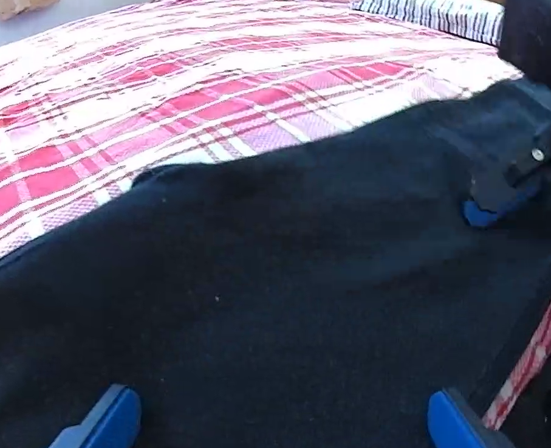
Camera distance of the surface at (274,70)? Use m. Around 0.350 m.
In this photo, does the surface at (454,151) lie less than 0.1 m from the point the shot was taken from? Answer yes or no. no
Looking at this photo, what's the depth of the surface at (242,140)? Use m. 0.230 m from the camera.
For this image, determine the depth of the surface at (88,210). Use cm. I'd say 17.1 cm.
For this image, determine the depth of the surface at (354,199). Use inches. About 7.0 in from the camera.
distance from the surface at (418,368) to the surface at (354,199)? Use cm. Roughly 8.9 cm in a straight line.
